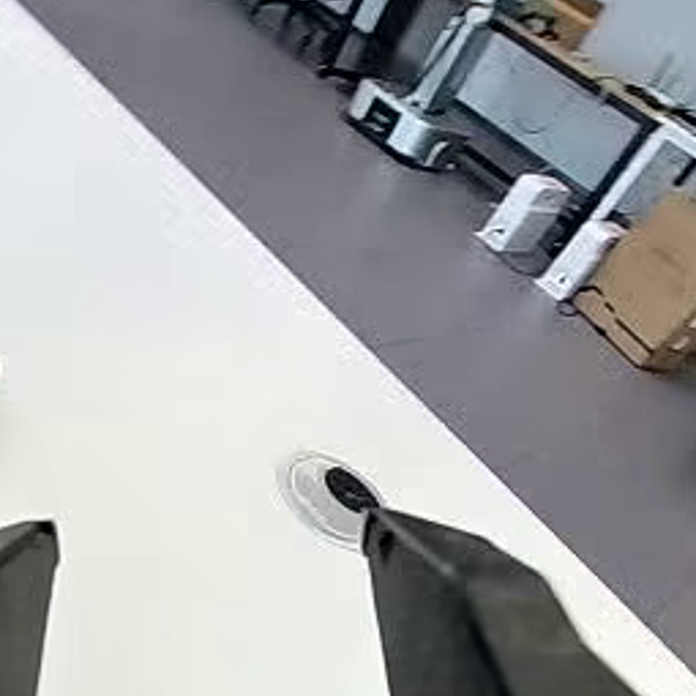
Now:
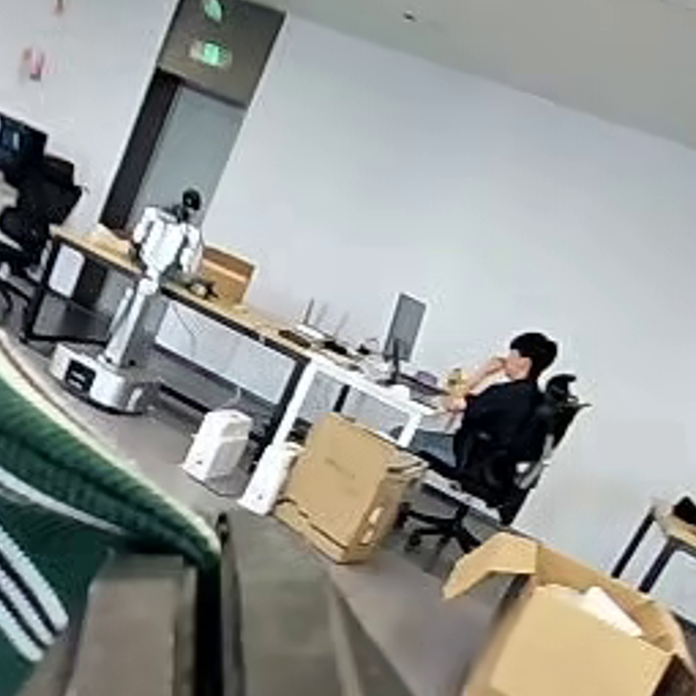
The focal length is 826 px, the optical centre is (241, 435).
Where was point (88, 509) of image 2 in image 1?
on the gripper
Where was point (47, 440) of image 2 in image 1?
moved
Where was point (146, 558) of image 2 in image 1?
on the gripper
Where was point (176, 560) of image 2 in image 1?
on the gripper
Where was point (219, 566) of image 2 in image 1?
on the gripper
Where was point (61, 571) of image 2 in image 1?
on the gripper
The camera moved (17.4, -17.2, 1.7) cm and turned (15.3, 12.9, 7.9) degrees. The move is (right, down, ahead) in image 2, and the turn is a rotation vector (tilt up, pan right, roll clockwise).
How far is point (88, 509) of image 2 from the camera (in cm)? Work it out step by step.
Same point in image 1: it moves with the camera, so can't triangulate
Depth ≈ 10.0 cm
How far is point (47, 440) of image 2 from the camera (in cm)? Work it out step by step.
Same point in image 1: it moved, so can't triangulate
Depth ≈ 10.0 cm
